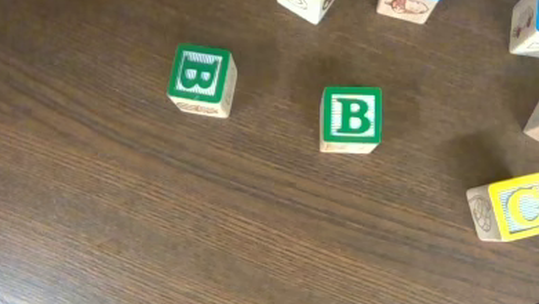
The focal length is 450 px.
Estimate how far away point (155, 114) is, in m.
0.27
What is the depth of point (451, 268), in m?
0.25
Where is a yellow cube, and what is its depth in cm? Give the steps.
Pixel: (512, 203)
Opposite edges: (505, 180), (520, 238)
Span in the image = sqrt((520 - 505)**2 + (238 - 180)**2) = 60 px
Actual span ~ 2.9 cm
Depth = focal length * actual span / span in the image = 450 * 2.9 / 60 = 21.8 cm
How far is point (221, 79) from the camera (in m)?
0.24
